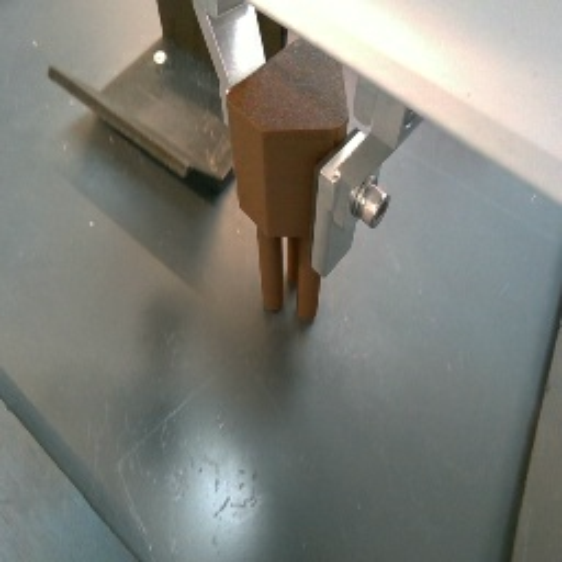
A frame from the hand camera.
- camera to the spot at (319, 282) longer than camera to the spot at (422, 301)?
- no
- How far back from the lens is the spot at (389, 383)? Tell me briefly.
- The spot at (389, 383) sits about 18.3 centimeters away.
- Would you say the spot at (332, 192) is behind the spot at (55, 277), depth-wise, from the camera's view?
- no
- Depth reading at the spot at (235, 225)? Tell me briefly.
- 22.1 centimeters or so.
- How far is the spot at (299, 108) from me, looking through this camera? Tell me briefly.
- That's 11.8 centimeters.
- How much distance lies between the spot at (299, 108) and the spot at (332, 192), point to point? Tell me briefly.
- About 2.7 centimeters, straight-line.
